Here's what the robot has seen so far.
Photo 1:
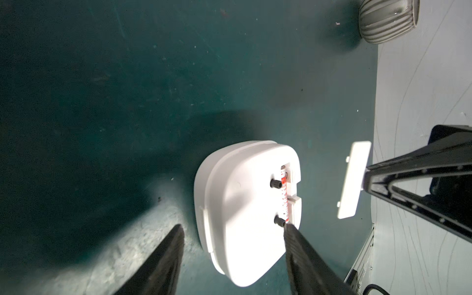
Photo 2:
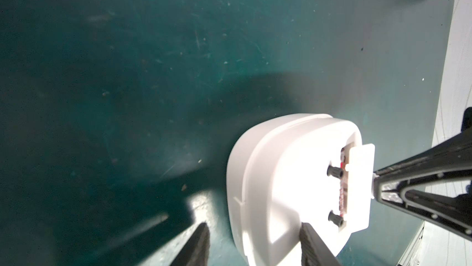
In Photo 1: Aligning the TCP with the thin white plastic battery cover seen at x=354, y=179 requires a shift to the right.
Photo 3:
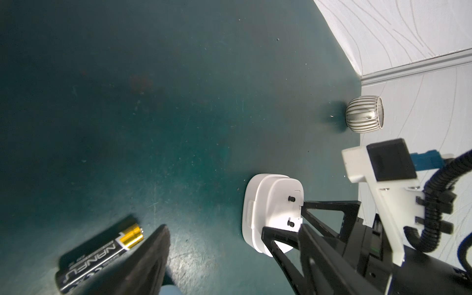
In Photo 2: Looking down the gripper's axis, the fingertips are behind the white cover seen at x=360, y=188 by three centimetres.
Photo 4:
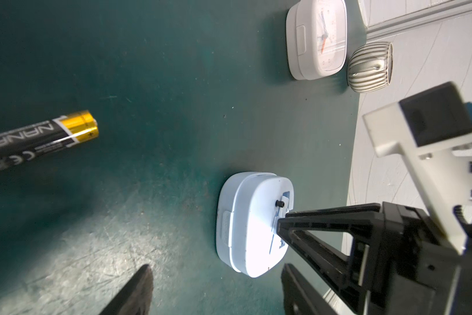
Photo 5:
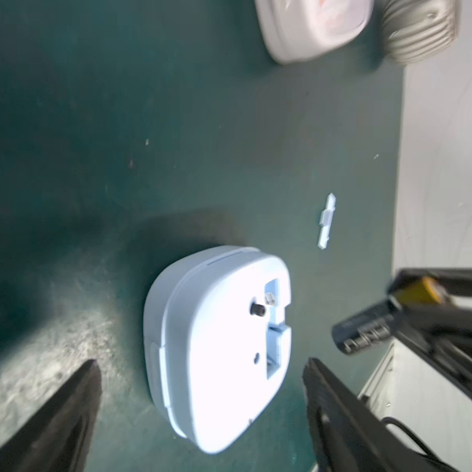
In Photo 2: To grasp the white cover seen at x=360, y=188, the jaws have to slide right.
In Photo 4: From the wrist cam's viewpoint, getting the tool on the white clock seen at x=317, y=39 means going up.
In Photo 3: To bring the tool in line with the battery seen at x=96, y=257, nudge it left.
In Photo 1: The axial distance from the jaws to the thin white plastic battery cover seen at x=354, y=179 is four centimetres.
